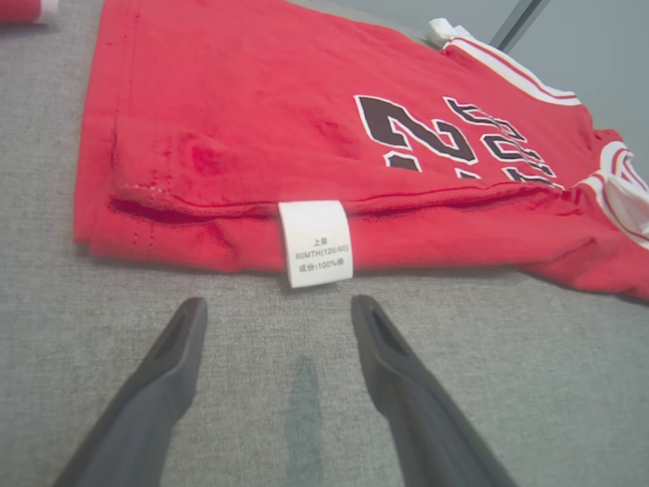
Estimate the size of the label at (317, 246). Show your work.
True size ≈ 3.0 cm
Endpoints: (311, 201), (322, 283)
Size in the image = √((322 − 311)² + (283 − 201)²) = 83 px
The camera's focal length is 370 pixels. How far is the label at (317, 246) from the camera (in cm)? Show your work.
Distance from the camera = focal length × true size / size in the image = 370 × 3.0 / 83 = 13.4 cm
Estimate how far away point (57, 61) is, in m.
0.157
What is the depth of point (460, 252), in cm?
15.9
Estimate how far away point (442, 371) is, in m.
0.147
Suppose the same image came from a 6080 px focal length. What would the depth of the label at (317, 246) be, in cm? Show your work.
Distance from the camera = focal length × true size / size in the image = 6080 × 3.0 / 83 = 219.8 cm
